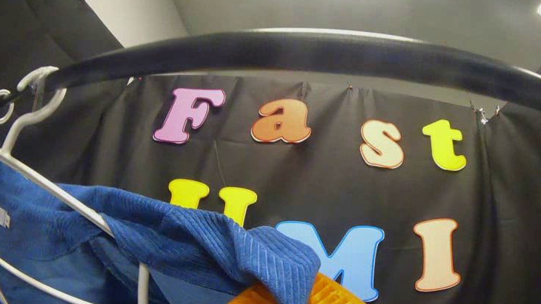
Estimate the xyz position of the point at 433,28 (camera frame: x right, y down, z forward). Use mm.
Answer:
(1423, -1303, 1476)

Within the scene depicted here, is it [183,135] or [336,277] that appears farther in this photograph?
[183,135]

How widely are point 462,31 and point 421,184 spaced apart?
1.947 meters

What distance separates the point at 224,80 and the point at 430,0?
5.988 ft

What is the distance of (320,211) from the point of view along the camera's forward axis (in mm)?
706

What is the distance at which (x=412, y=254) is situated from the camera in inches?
22.33

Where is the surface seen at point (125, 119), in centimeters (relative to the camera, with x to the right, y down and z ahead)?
(-69.5, -17.8, 96.7)

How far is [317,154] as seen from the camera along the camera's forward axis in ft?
2.685

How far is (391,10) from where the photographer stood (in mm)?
1481

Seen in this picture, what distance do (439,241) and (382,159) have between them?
0.395 metres

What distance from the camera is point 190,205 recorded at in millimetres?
751

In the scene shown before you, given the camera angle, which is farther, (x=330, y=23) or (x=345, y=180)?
(x=330, y=23)

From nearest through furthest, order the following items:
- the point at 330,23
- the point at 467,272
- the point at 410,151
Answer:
1. the point at 467,272
2. the point at 410,151
3. the point at 330,23

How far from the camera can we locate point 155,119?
3.148 ft

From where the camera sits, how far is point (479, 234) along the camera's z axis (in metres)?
0.533

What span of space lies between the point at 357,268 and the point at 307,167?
1.342 ft

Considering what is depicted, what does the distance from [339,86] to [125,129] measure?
100.2cm

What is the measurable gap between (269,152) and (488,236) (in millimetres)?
879

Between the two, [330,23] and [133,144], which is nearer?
[133,144]

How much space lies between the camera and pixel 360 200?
2.325 ft

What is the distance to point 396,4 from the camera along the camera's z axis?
1.401 m

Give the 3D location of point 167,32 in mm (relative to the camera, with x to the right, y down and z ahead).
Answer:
(-1038, -1316, 1867)

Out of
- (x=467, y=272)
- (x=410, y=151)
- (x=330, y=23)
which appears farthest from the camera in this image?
(x=330, y=23)
